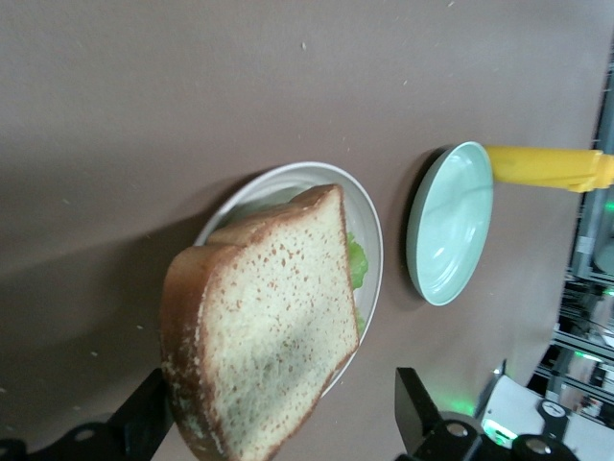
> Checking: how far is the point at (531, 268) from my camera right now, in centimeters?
about 90.9 centimeters
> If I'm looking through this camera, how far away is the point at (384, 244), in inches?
about 15.5 inches
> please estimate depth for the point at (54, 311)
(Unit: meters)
about 0.184 meters
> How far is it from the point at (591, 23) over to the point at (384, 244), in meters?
about 0.864 meters
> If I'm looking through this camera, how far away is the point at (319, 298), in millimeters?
about 200 millimeters
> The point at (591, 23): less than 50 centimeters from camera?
nope
